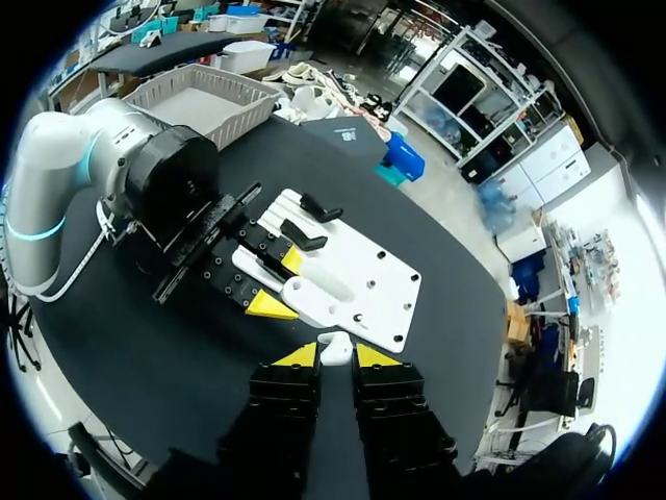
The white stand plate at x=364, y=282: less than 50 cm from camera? yep
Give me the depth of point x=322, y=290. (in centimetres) 16.7 cm
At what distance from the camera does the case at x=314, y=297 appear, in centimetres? 16.3 cm
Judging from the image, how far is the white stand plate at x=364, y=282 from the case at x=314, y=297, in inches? 7.6 in
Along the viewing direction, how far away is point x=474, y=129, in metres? 2.104 m
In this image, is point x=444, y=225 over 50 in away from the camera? yep
